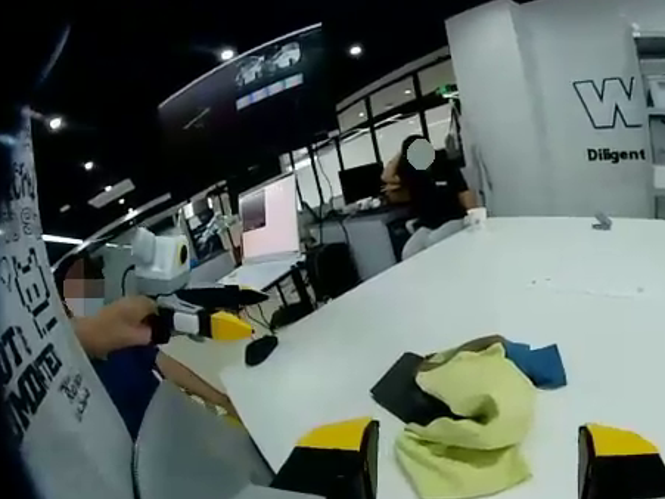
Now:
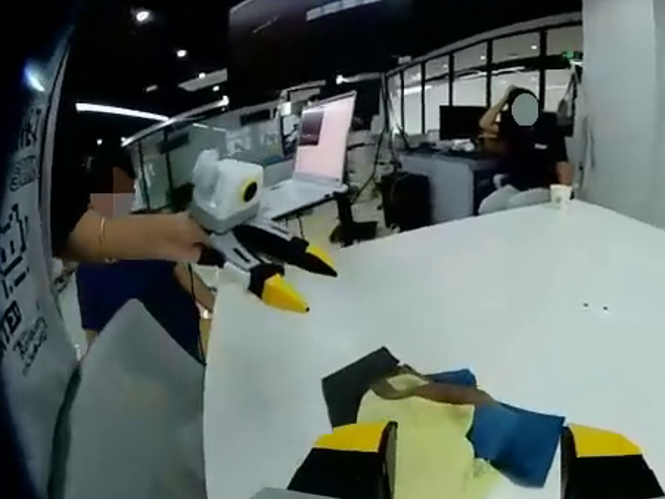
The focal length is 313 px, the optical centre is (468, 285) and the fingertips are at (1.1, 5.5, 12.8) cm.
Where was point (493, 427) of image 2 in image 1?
[516, 354]
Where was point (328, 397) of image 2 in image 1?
[380, 401]
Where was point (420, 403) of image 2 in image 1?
[466, 354]
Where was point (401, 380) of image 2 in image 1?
[438, 356]
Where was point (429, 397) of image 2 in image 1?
[470, 350]
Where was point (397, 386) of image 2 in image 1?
[437, 360]
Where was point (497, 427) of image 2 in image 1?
[518, 354]
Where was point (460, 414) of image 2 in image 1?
[493, 350]
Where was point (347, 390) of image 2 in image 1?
[394, 388]
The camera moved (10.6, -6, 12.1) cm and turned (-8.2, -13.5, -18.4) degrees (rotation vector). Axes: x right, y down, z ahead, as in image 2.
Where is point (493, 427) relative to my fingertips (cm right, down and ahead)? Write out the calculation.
In image 1: (516, 354)
Lens distortion: too large to triangulate
Depth ≈ 25.2 cm
Right of the camera ≈ 2.2 cm
Down from the camera ≈ 12.4 cm
Offset = (right, down, depth) - fingertips = (2.2, 12.4, 25.2) - (1.1, 5.5, 12.8) = (1.1, 6.9, 12.4) cm
Would closing now pinch that exact spot? no
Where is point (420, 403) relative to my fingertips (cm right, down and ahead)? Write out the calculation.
In image 1: (466, 354)
Lens distortion: small
With the camera's turn undone = (466, 354) rotated by (8.2, 13.5, 18.4) degrees = (524, 317)
Shift in x = 524 - 420 = 104 px
Pixels from centre = 524 - 468 = 56 px
Depth = (focal length · move right - pixels from centre · move ahead) / shift = (313 · 10.6 - 56 · 12.1) / 104 = (3317.8 - 677.6) / 104 = 2640.2 / 104 = 25.4 cm
Right of the camera ≈ -4.1 cm
Down from the camera ≈ 10.2 cm
Offset = (right, down, depth) - fingertips = (-4.1, 10.2, 25.4) - (1.1, 5.5, 12.8) = (-5.2, 4.7, 12.6) cm
Would closing now pinch that exact spot? no
